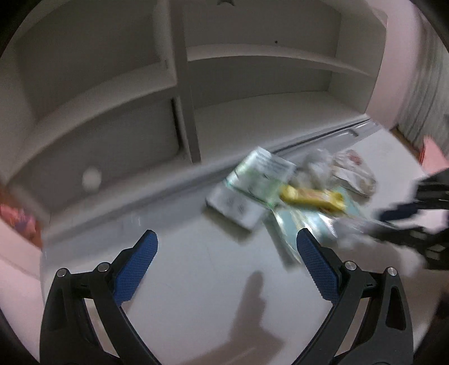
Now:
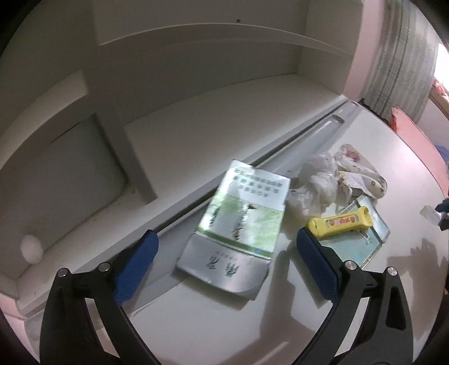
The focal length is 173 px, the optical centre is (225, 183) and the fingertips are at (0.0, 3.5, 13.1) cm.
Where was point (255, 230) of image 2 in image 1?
[263, 189]
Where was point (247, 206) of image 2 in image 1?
[261, 175]
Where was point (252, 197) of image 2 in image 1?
[266, 171]
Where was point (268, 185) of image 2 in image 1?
[279, 166]
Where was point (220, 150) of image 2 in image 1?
[253, 139]
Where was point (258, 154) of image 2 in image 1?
[279, 146]
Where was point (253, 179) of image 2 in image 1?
[270, 161]
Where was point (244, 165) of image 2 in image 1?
[265, 151]
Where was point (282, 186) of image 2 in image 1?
[288, 168]
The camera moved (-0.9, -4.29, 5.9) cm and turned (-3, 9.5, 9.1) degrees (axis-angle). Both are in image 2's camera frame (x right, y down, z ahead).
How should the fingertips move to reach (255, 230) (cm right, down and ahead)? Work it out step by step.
Match in image 1: (263, 189)
Lens distortion: small
Corrected for the turn = (263, 189) rotated by (3, -9.5, -9.1) degrees = (234, 176)
Shift in y = 176 − 230 = -54 px
Pixels from centre = 176 − 183 = -7 px
Depth = (focal length × move down − pixels from centre × move ahead) ÷ shift = (173 × (-4.29) − (-7) × 5.9) ÷ (-54) = (-742.17 − (-41.3)) ÷ (-54) = -700.87 ÷ (-54) = 13.0 cm
Right of the camera ≈ 2.3 cm
Down from the camera ≈ 3.7 cm
From the fingertips = (right, down, depth) − fingertips = (2.3, 3.7, 13.0) − (0.0, 3.5, 13.1) = (2.3, 0.2, -0.1) cm
Between the fingers? maybe
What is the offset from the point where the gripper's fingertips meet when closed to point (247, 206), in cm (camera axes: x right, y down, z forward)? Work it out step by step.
Match in image 1: (261, 175)
Lens distortion: small
Corrected for the turn = (261, 175) rotated by (3, -9.5, -9.1) degrees = (230, 163)
Shift in y = 163 − 206 = -43 px
Pixels from centre = 163 − 183 = -20 px
Depth = (focal length × move down − pixels from centre × move ahead) ÷ shift = (173 × (-4.29) − (-20) × 5.9) ÷ (-43) = (-742.17 − (-118)) ÷ (-43) = -624.17 ÷ (-43) = 14.5 cm
Right of the camera = (x − centre x) × depth ÷ focal length = (247 − 225) × 14.5 ÷ 173 = 1.8 cm
Down from the camera = (y − centre y) × depth ÷ focal length = (206 − 183) × 14.5 ÷ 173 = 1.9 cm
From the fingertips = (right, down, depth) − fingertips = (1.8, 1.9, 14.5) − (0.0, 3.5, 13.1) = (1.8, -1.6, 1.4) cm
Between the fingers? no
